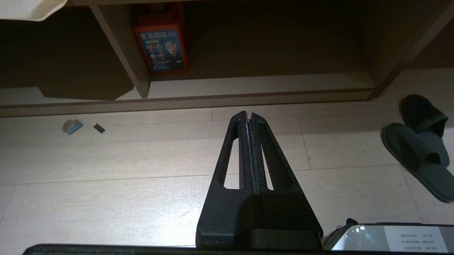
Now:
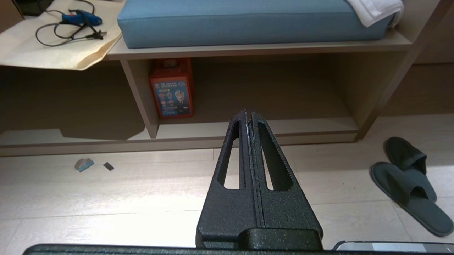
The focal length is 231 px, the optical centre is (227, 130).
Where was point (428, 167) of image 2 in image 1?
[446, 129]
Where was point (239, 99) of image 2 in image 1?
[241, 50]
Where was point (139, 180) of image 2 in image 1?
[133, 143]
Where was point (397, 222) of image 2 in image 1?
[403, 188]
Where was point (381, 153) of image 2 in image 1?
[395, 113]
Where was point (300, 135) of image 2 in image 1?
[309, 94]
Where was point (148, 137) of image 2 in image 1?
[139, 97]
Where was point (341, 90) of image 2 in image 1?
[360, 39]
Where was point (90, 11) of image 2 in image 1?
out of view
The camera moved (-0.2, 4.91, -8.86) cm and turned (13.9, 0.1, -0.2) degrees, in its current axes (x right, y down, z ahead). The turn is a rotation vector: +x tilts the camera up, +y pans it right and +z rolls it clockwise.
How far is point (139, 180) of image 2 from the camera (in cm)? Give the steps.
Match in image 1: (133, 143)
Lens distortion: small
Corrected for the turn = (133, 143) rotated by (-13.9, -0.1, 0.2) degrees = (128, 201)
Disparity in y = 201 - 180 = 21 px
Pixels from centre = 201 - 130 = 71 px
Depth = (focal length × move down - pixels from centre × move ahead) / disparity = (231 × 4.91 - 71 × (-8.86)) / 21 = (1134.21 - (-629.06)) / 21 = 1763.27 / 21 = 84.0 cm
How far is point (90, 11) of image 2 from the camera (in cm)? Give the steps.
Match in image 1: out of view, so can't triangulate
Estimated depth ≈ 79.0 cm
